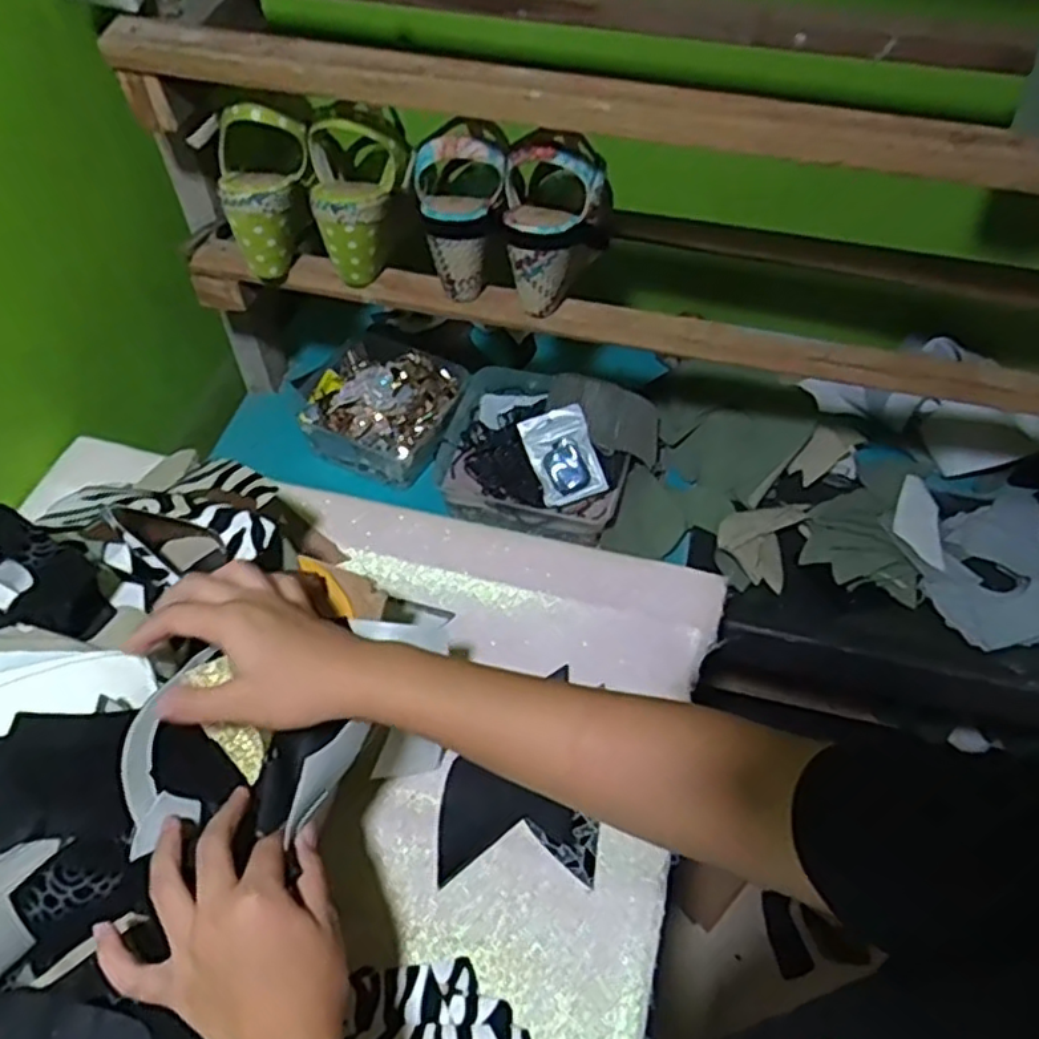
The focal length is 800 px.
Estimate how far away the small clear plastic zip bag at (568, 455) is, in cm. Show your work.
Opposite edges: (547, 412), (578, 501)
Actual span ≈ 10.1 cm
Span in the image = sqrt((578 - 547)^2 + (501 - 412)^2) = 94 px
Distance = focal length * actual span / span in the image = 800 * 10.1 / 94 = 86.0 cm
